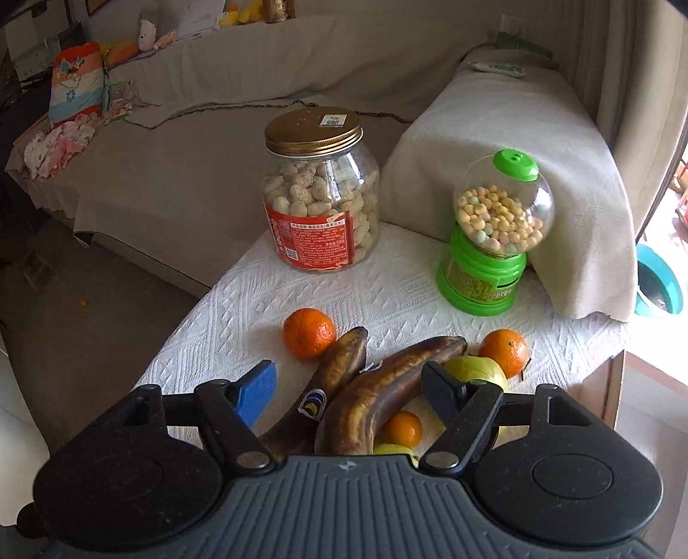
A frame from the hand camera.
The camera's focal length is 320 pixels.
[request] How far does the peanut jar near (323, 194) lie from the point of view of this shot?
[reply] I'd estimate 27.5 cm.
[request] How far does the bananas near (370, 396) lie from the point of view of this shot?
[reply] I'd estimate 20.9 cm.
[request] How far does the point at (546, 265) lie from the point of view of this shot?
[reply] I'd estimate 26.3 cm.
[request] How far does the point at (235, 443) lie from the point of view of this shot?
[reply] I'd estimate 6.1 cm.
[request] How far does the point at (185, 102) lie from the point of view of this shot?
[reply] I'd estimate 99.5 cm.
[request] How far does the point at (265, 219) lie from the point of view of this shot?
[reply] I'd estimate 52.5 cm.
